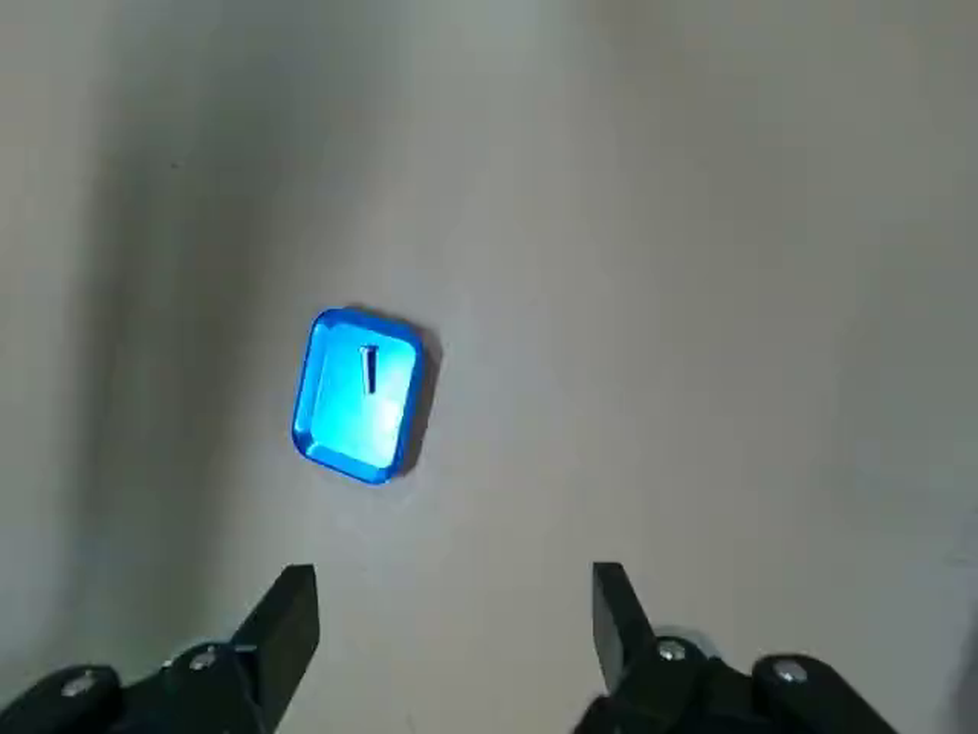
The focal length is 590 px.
Q: Can you confirm the long screw @ x=369, y=370 lies to the right of the end effector? Format: JSON
A: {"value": false}
Q: How far does the TCP still need to travel forward to reach the level of the long screw @ x=369, y=370, in millimetres? Format: JSON
A: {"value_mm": 245}
Q: How far do you have to raise or lower the gripper, in its own frame, to point straight at the long screw @ x=369, y=370, in millimetres? Format: JSON Positive means up.
A: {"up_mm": 26}
